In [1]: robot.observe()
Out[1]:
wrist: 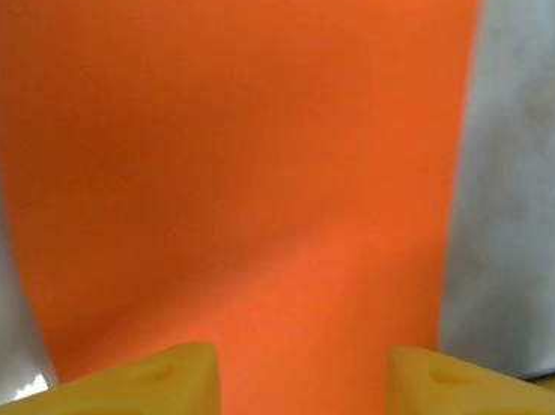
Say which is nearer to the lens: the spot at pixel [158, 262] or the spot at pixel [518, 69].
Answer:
The spot at pixel [158, 262].
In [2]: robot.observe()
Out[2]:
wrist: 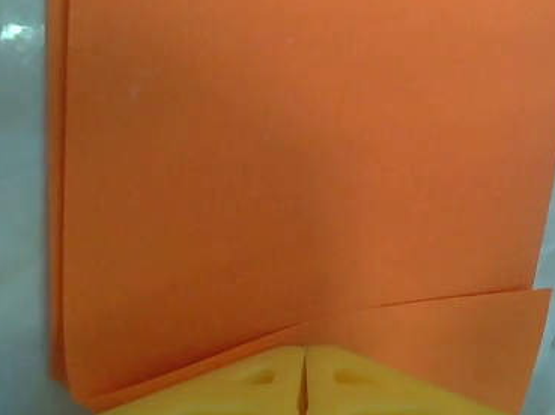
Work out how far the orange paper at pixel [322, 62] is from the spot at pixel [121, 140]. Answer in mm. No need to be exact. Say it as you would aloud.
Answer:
Thirty-one millimetres.
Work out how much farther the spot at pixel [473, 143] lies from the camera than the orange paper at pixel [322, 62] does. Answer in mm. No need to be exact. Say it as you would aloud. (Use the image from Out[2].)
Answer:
Twenty-five millimetres.
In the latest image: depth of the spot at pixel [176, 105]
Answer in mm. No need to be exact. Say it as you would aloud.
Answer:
Seventy-three millimetres.
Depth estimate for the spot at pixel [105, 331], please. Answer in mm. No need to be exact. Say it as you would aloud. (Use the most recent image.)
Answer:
Seventy-six millimetres.
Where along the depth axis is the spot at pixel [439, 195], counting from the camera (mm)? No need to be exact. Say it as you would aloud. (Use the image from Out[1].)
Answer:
One hundred seventy-seven millimetres.
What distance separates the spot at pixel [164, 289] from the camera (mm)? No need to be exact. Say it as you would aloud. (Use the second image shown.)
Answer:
Eighty millimetres.
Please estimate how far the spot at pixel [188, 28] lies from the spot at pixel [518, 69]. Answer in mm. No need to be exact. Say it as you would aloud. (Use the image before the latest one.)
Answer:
One hundred thirty-four millimetres.
